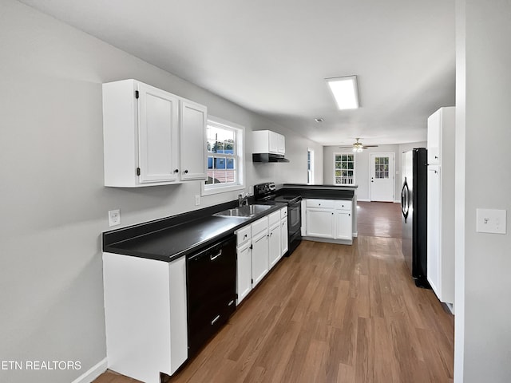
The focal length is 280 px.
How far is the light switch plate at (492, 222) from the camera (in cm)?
139.4
